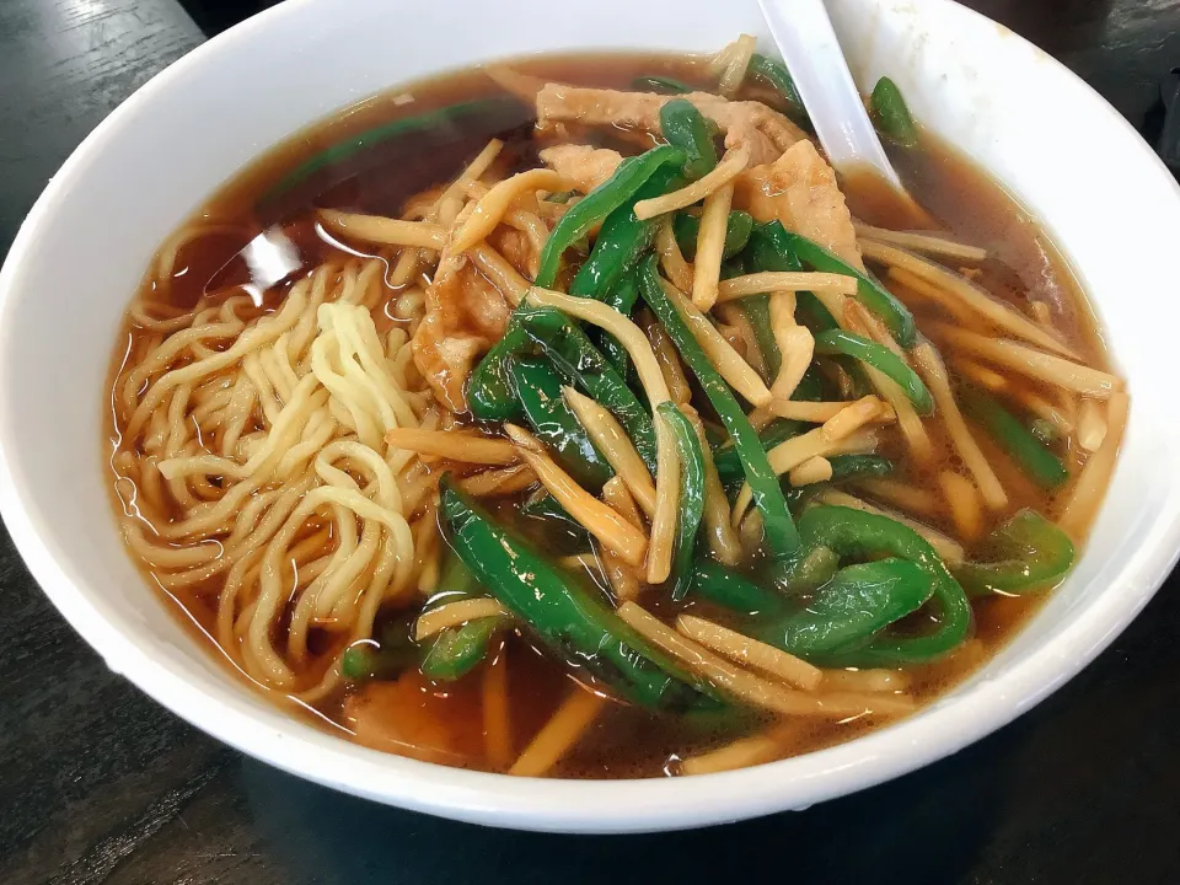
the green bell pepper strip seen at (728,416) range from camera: 20.7 centimeters
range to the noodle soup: 21.0 centimeters
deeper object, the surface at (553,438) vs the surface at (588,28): The surface at (588,28)
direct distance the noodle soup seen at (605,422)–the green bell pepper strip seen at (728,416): 2.1 centimeters
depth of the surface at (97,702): 21.9 centimeters
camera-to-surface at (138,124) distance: 24.5 centimeters
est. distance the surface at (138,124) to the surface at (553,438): 10.6 centimeters
